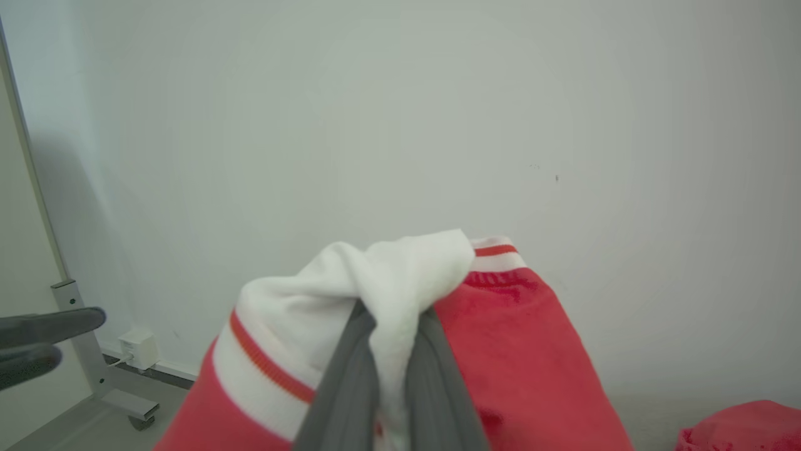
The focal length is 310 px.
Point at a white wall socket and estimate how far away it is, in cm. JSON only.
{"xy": [137, 342], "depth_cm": 76.5}
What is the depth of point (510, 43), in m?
0.41
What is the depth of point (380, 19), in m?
0.44
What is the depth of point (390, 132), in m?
0.48
